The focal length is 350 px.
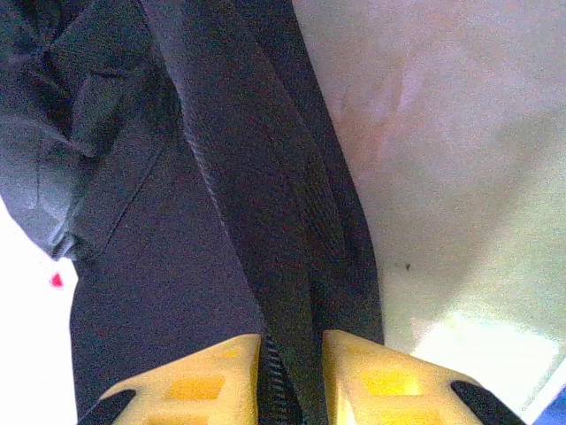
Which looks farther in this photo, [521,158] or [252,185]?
[252,185]

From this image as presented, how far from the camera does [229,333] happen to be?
170 millimetres

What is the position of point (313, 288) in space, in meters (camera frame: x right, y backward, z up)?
(0.009, -0.110, -0.024)

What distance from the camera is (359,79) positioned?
10.5 cm

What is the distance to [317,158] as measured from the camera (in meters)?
0.11

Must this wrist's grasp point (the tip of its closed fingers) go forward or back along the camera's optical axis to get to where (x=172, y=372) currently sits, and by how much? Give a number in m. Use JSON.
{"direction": "back", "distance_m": 0.023}

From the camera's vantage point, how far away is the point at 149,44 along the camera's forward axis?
0.534ft

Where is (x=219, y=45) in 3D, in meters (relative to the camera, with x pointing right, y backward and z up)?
(-0.021, -0.111, 0.054)

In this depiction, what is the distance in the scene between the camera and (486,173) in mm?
87

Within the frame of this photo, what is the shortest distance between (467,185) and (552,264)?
27mm

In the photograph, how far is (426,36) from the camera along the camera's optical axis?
0.09 m

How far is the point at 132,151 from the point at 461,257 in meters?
0.17

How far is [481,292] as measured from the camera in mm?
96

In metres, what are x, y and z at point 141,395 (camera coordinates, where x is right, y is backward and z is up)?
(-0.026, -0.062, -0.033)

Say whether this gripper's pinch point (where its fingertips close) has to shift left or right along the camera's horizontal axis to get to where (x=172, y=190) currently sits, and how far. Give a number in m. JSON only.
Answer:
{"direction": "left", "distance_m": 0.060}

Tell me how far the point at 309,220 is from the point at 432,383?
0.195 feet

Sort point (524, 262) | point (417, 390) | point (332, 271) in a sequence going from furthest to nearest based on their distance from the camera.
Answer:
point (332, 271)
point (524, 262)
point (417, 390)

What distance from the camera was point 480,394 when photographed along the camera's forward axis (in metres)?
0.06

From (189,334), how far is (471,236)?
0.15 metres

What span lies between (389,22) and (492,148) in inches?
1.74

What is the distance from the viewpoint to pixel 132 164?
187 mm

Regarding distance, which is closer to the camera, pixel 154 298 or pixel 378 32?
pixel 378 32

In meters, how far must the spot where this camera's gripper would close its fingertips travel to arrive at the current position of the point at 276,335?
0.006

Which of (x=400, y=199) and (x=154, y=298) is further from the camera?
(x=154, y=298)

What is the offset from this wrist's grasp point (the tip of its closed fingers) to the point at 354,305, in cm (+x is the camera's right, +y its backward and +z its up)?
(2.1, -2.2, 0.6)

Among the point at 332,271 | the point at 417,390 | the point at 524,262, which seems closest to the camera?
the point at 417,390

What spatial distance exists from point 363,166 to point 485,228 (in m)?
0.04
